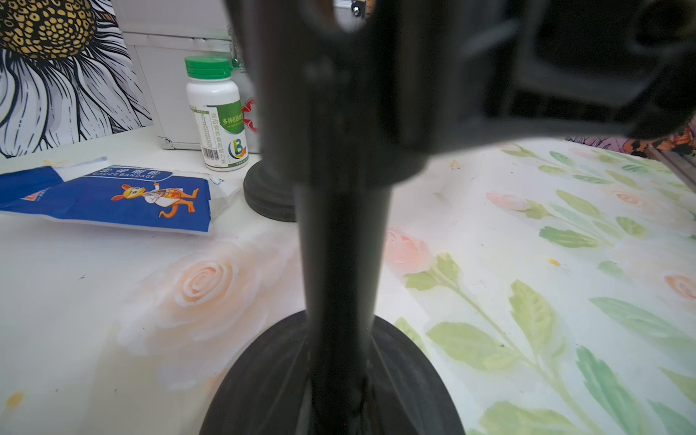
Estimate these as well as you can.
Q1. Which is the more faraway one, the spot at pixel (x=541, y=173) or the spot at pixel (x=260, y=289)?
A1. the spot at pixel (x=541, y=173)

Q2. How far back from the lens is the spot at pixel (x=222, y=400) (inches)? A rough figure will do.
A2. 5 inches

Q3. Report the point-to-point distance between the spot at pixel (x=608, y=266) and the spot at pixel (x=117, y=305). Measure in inches. A rough figure will do.
A3. 15 inches

Q4. how far between the spot at pixel (x=172, y=208) and the spot at pixel (x=222, y=400)
Measure in inches. A rough figure will do.
A4. 5 inches

Q5. distance from camera to the spot at pixel (x=608, y=266) (inches)? A rough figure will do.
A5. 8 inches

